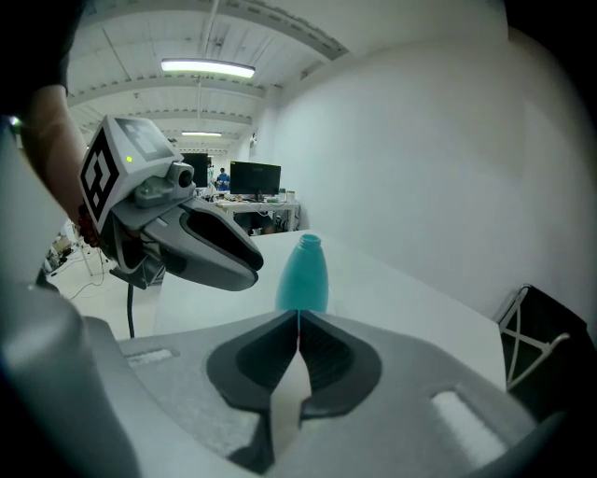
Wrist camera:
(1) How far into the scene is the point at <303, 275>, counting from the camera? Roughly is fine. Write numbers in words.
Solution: Sixteen centimetres.
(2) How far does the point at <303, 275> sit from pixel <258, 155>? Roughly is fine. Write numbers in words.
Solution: Two hundred ninety centimetres.
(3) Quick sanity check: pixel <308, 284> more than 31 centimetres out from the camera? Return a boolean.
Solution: False
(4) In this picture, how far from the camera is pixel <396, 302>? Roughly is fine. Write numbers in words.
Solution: Twenty-seven centimetres.
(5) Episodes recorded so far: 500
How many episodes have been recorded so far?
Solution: 500 episodes
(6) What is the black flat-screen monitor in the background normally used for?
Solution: Displaying a computer's output
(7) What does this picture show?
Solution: Two grey grippers are near a teal bottle-shaped object on a white table in a bright workspace.
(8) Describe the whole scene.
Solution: A teal bottle-shaped object stands on a white table in front of a gripper with dark fingers. On the left, a person's arm is behind a second grey gripper that has a cube with black-and-white markers on it. Behind them is a bright white room with ceiling lights, desks and monitors, and a dark folding chair or similar framed item is at the right.
